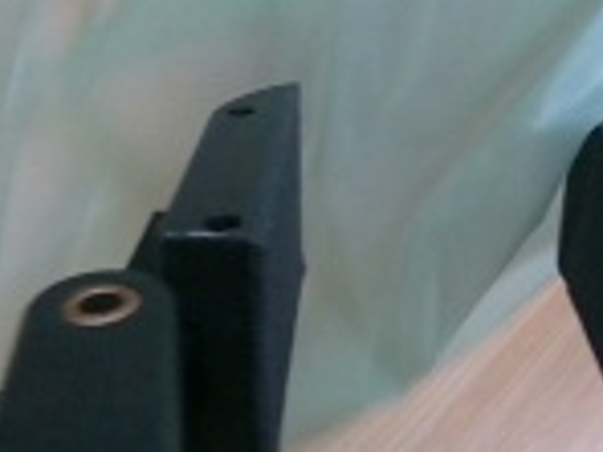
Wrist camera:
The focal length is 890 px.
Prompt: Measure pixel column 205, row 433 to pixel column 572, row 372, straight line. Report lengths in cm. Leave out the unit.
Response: 15.1

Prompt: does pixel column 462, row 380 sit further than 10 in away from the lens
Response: Nope.

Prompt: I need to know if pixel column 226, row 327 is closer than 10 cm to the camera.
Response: Yep.

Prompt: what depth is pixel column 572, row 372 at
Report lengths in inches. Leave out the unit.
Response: 8.4

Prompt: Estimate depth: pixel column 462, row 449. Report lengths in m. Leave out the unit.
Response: 0.197

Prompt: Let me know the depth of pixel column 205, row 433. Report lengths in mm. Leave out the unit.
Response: 82

